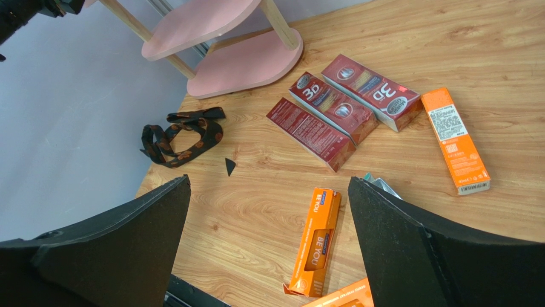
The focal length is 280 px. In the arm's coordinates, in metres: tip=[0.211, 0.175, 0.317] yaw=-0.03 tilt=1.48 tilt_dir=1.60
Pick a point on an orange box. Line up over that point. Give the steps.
Orange box: at (462, 158)
Spot straight below the gripper: (386, 272)
Offset right in the picture ≈ 0.130 m
Offset up in the picture ≈ 0.122 m
Picture right, in the arm's axes = (cos(yaw), sin(yaw)) = (cos(-0.03), sin(-0.03)) = (1.000, -0.030)
Picture up, in the arm's axes = (-sin(yaw), cos(yaw)) = (0.030, 1.000)
Move = offset right · picture right + offset up · picture up = 0.130 · (1.000, -0.030) + 0.122 · (0.030, 1.000) = (0.134, 0.118) m
Target = tip + move = (0.211, 0.175) + (0.134, 0.118) = (0.345, 0.293) m
Length of the move = √(0.134² + 0.118²) = 0.179 m
Already lined up (within 0.02 m)? 0.179 ≥ 0.02, so no
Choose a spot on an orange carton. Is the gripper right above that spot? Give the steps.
Orange carton: at (311, 263)
Spot straight below the gripper: (386, 272)
Offset right in the picture ≈ -0.096 m
Offset up in the picture ≈ 0.017 m
Picture right, in the arm's axes = (cos(yaw), sin(yaw)) = (cos(-0.03), sin(-0.03)) = (1.000, -0.030)
Picture up, in the arm's axes = (-sin(yaw), cos(yaw)) = (0.030, 1.000)
Move = offset right · picture right + offset up · picture up = -0.096 · (1.000, -0.030) + 0.017 · (0.030, 1.000) = (-0.095, 0.020) m
Target = tip + move = (0.211, 0.175) + (-0.095, 0.020) = (0.116, 0.195) m
Length of the move = √((-0.095)² + 0.020²) = 0.097 m
Lined up (within 0.02 m)? 0.097 ≥ 0.02, so no
